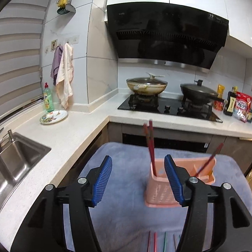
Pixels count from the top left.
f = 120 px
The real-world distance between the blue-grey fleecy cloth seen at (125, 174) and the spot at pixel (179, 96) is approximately 98.8 centimeters.
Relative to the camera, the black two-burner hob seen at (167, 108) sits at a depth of 76.7 centimeters.
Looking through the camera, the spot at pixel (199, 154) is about 47.7 centimeters away.
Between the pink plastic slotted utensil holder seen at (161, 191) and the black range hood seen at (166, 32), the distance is 95.2 centimeters.
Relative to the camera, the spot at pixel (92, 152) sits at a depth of 55.2 centimeters.
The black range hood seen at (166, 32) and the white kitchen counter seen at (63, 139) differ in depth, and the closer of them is the white kitchen counter.
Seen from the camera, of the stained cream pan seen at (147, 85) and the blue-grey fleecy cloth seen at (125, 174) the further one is the stained cream pan.
